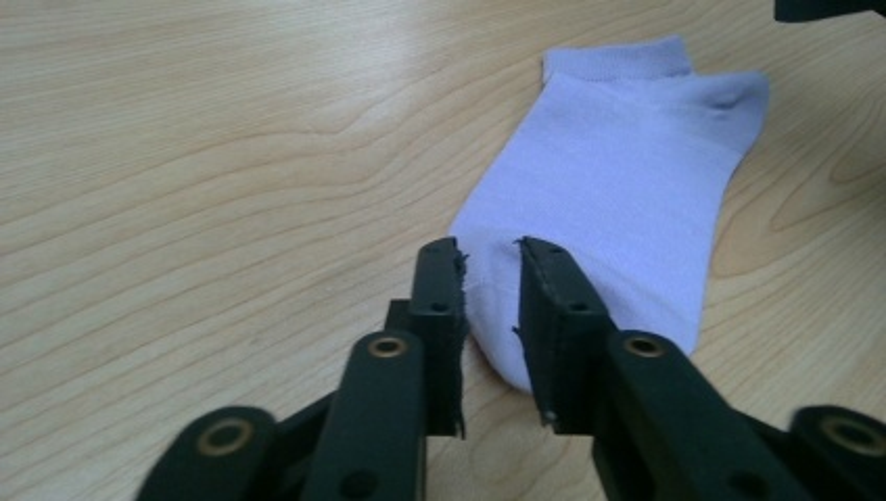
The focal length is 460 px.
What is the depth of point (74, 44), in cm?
17.0
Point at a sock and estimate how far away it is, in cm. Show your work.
Position in the image: (607, 176)
Opposite edges: (483, 178), (709, 247)
Span in pixels = sqrt((709 - 483)^2 + (247 - 178)^2) = 236 px
Actual span ≈ 8.3 cm
Depth = focal length * actual span / span in pixels = 460 * 8.3 / 236 = 16.2 cm
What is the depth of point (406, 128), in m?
0.17
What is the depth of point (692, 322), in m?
0.14
